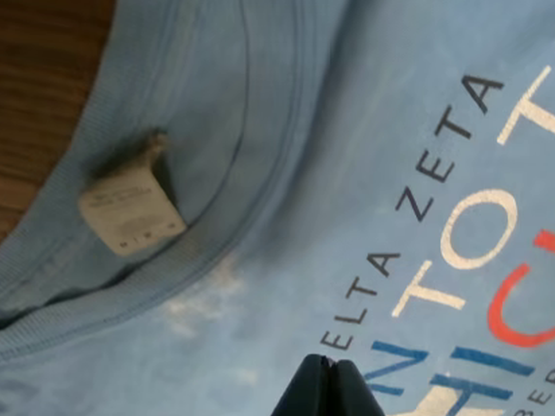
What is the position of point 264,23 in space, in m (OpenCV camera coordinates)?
(-0.003, -0.056, 0.136)

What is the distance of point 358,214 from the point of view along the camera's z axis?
16.7 cm

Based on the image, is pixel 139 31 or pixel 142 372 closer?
pixel 139 31

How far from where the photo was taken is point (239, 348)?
0.20 metres

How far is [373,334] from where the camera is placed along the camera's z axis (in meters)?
0.20

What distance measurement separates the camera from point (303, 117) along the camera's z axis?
14.9 cm

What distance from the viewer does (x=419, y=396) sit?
0.22 metres

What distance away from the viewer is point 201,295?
181mm

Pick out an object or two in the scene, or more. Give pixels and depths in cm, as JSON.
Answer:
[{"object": "small beige neck label", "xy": [131, 208], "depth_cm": 15.7}]

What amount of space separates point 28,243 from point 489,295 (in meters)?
0.19

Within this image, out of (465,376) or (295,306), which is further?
(465,376)

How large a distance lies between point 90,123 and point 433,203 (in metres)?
0.12

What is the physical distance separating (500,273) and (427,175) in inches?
2.58

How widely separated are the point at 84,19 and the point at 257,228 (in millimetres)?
85

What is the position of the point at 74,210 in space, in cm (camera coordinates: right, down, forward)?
(-6.9, 0.1, 16.1)

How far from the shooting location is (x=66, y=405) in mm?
205

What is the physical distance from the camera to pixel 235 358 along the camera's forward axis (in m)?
0.20
